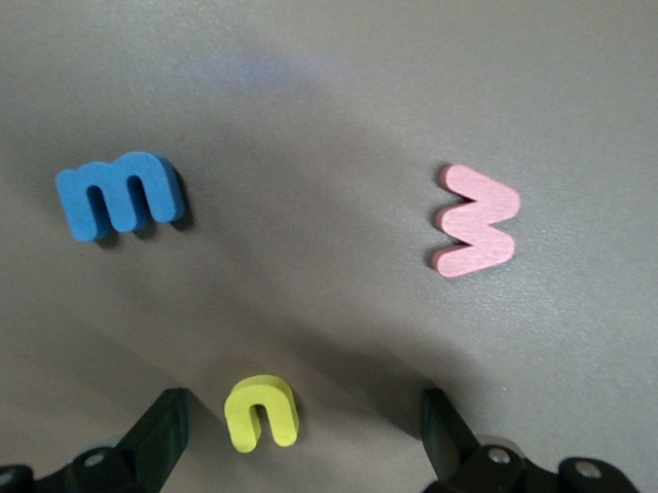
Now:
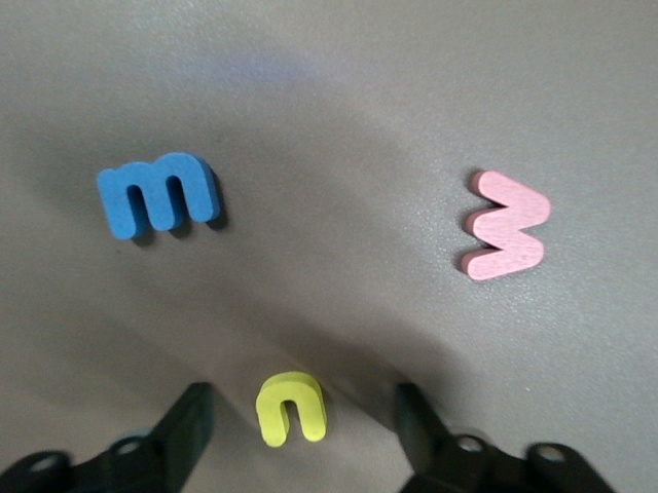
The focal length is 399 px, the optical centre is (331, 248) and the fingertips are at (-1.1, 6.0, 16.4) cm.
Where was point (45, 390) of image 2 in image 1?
[9, 399]
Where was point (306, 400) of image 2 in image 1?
[276, 404]
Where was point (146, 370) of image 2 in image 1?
[117, 376]
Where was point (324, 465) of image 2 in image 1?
[306, 470]
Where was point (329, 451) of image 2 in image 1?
[307, 456]
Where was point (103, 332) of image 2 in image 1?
[69, 337]
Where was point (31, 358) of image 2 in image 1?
out of view
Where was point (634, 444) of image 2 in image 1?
[615, 443]
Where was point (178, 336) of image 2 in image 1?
[148, 340]
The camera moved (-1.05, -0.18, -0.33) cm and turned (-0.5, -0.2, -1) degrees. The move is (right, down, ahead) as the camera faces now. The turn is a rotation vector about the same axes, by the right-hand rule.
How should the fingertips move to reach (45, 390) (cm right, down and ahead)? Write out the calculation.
Match in image 1: (9, 399)
Lens distortion: small
Without the rotation = (9, 399) rotated by (0.5, 0.2, 1) degrees = (10, 389)
Shift in x = 10 - 45 = -35 px
Pixels from centre = 10 - 331 = -321 px
Depth = (focal length × move right - pixels from centre × move ahead) / shift = (399 × (-1.05) - (-321) × (-0.33)) / (-35) = (-418.95 - 105.93) / (-35) = -524.88 / (-35) = 15.0 cm
Right of the camera ≈ -10.9 cm
Down from the camera ≈ 5.4 cm
From the fingertips = (right, down, depth) - fingertips = (-10.9, 5.4, 15.0) - (-1.1, 6.0, 16.4) = (-9.8, -0.6, -1.4) cm
If I closed now, would that point be between the fingertips? no
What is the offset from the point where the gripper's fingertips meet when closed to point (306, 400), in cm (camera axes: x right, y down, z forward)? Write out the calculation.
Match in image 1: (276, 404)
Lens distortion: small
Without the rotation = (276, 404) rotated by (0.5, 0.2, 1) degrees = (275, 399)
Shift in x = 275 - 306 = -31 px
Pixels from centre = 275 - 331 = -56 px
Depth = (focal length × move right - pixels from centre × move ahead) / shift = (399 × (-1.05) - (-56) × (-0.33)) / (-31) = (-418.95 - 18.48) / (-31) = -437.43 / (-31) = 14.1 cm
Right of the camera = (x - centre x) × depth / focal length = (306 - 331) × 14.1 / 399 = -0.9 cm
Down from the camera = (y - centre y) × depth / focal length = (400 - 248) × 14.1 / 399 = 5.4 cm
From the fingertips = (right, down, depth) - fingertips = (-0.9, 5.4, 14.1) - (-1.1, 6.0, 16.4) = (0.2, -0.6, -2.3) cm
If I closed now, would that point be between the fingertips? yes
